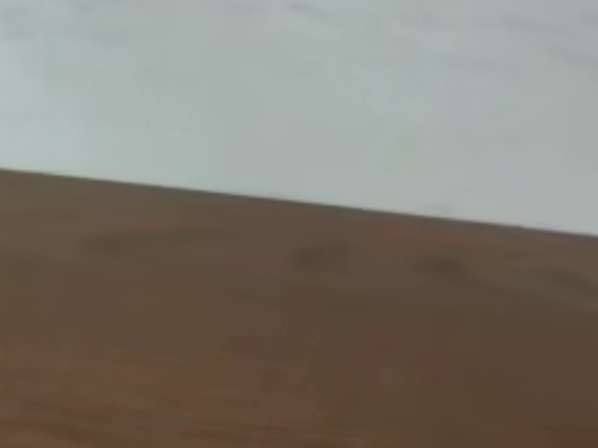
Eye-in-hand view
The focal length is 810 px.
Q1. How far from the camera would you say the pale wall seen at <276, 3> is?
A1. 55.6 cm

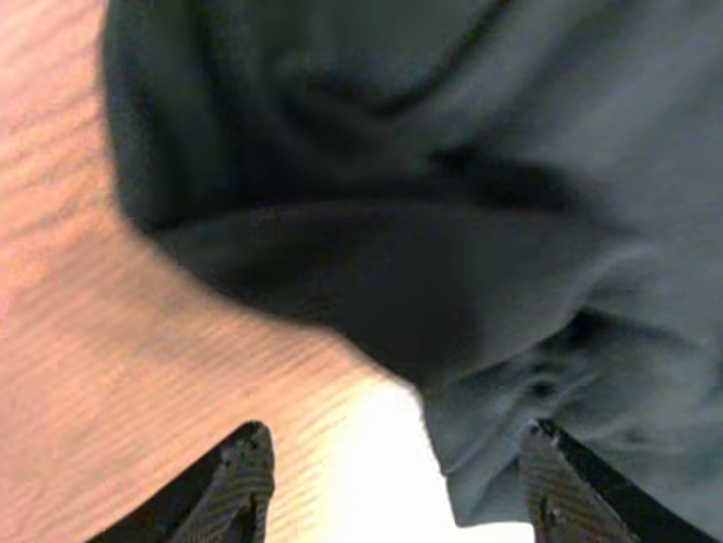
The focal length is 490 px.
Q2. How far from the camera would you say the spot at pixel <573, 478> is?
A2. 7.2 cm

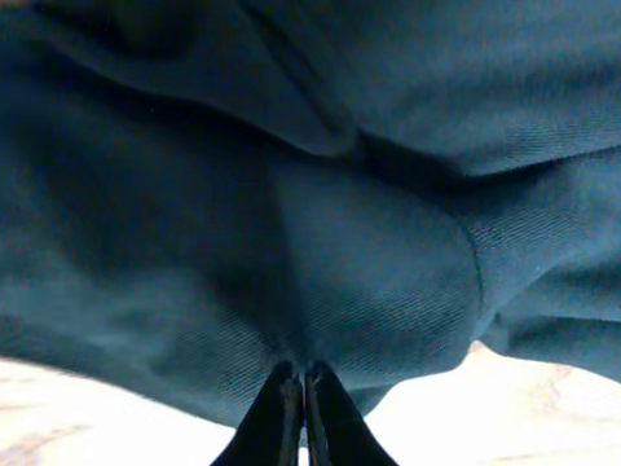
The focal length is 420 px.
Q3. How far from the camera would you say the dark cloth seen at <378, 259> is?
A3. 12.5 cm

